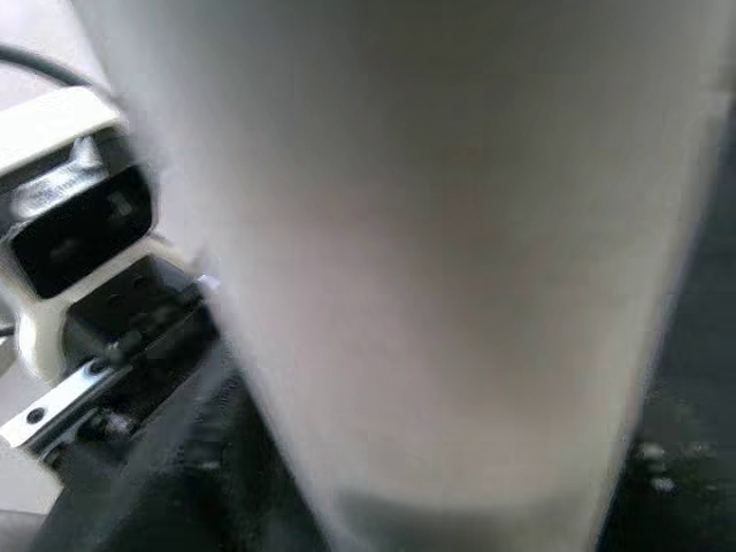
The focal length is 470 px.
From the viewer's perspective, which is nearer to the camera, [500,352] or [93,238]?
[500,352]

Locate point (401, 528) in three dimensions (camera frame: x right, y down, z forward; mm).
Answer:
(5, 36, 64)

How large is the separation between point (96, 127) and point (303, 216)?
0.096 metres

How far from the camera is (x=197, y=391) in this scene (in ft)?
0.221

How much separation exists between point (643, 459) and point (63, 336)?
15.2cm

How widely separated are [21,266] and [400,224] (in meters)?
0.118

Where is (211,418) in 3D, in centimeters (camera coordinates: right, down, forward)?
(-2.2, 2.1, 6.4)

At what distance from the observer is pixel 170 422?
0.064m

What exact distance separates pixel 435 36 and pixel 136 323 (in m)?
0.146

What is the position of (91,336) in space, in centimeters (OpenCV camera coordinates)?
(-8.7, 2.1, 14.4)

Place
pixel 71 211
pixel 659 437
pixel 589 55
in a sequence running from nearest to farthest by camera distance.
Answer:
pixel 589 55
pixel 659 437
pixel 71 211

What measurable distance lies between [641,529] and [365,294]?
4.9cm

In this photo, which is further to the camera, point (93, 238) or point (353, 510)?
point (93, 238)

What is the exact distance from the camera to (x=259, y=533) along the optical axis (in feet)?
0.221

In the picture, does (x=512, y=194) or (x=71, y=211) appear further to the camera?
(x=71, y=211)

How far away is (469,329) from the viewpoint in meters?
0.052

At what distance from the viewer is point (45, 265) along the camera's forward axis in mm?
127

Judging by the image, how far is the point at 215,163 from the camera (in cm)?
4.7

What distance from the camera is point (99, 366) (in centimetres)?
14.7

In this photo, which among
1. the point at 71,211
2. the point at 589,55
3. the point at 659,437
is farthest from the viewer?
the point at 71,211

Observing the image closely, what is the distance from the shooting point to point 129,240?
0.451 feet

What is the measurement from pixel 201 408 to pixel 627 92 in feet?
0.208

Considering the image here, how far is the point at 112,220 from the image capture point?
0.437 ft
